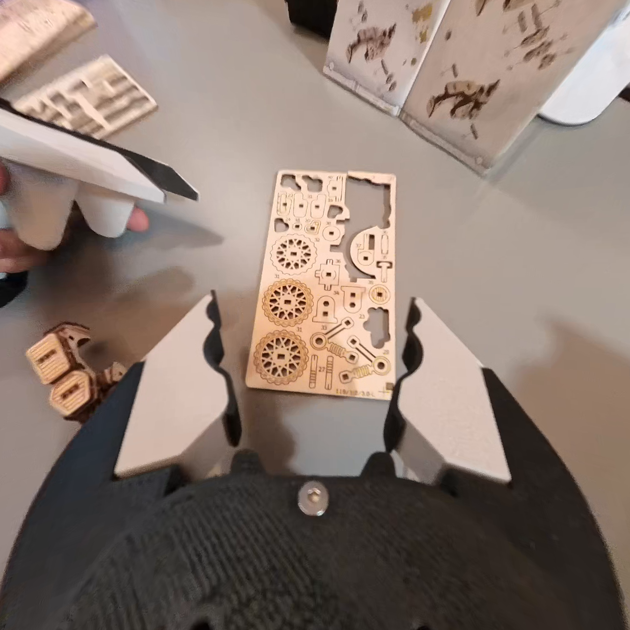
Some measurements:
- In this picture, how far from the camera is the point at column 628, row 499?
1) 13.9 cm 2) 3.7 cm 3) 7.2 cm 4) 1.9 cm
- 1)
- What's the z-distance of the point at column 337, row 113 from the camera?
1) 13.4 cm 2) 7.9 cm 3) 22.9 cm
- 3)
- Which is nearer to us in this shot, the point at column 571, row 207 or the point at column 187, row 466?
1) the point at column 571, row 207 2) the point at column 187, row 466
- 2)
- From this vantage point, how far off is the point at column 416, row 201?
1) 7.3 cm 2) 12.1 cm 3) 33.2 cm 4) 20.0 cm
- 4)
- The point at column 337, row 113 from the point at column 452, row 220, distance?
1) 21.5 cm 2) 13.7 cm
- 2)
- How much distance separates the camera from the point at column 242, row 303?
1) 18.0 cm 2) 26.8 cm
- 1)
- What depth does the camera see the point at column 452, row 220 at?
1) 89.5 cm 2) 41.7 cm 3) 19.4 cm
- 3)
